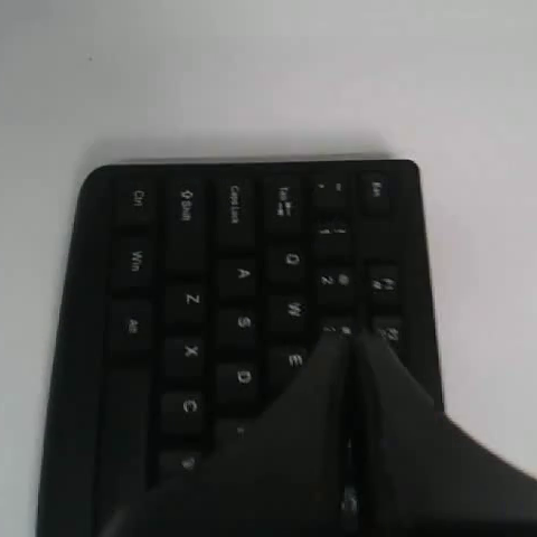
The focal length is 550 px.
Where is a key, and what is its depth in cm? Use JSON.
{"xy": [181, 407], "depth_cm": 19.7}
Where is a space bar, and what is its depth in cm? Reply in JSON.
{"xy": [122, 478], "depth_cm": 19.1}
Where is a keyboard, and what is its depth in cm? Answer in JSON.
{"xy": [212, 271], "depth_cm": 21.2}
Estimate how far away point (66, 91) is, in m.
0.247
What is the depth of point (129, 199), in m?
0.218
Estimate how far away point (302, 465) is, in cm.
6.5
